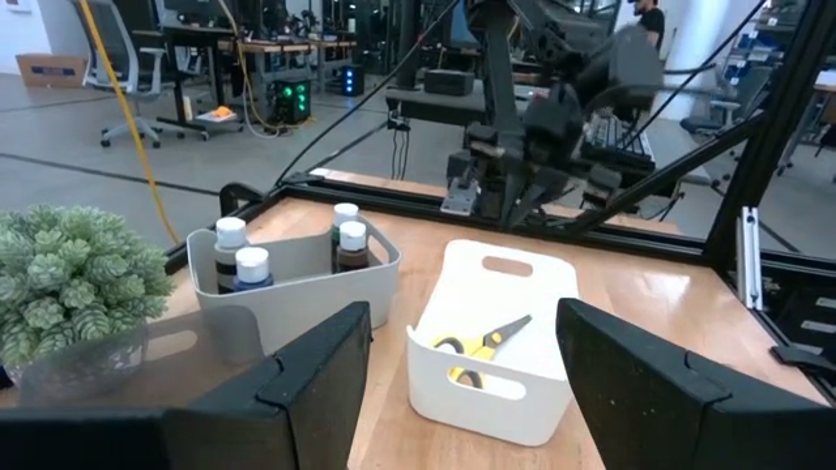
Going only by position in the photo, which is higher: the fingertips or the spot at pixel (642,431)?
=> the fingertips
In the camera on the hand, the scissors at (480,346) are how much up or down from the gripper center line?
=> 181 mm down
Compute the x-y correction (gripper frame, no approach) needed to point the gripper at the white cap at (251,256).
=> 157 mm left; 83 mm down
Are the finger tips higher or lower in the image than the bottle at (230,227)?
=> lower
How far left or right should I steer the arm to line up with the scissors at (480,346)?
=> 45 mm right
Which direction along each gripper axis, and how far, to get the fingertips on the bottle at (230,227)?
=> 198 mm left; 74 mm down; 293 mm forward
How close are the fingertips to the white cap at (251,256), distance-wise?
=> about 298 mm
